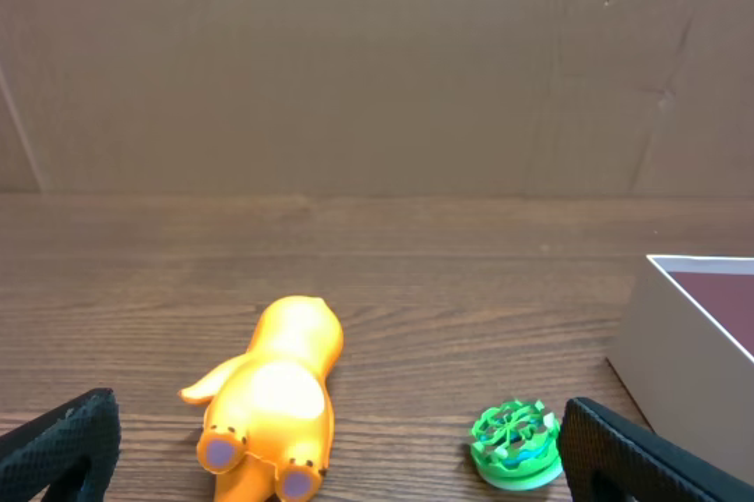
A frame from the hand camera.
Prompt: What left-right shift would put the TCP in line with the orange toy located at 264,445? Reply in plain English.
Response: About 3.7 centimetres to the left.

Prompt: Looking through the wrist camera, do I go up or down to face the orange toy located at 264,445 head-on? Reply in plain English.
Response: Down.

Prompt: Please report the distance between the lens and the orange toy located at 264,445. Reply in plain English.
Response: Its depth is about 21.7 centimetres.

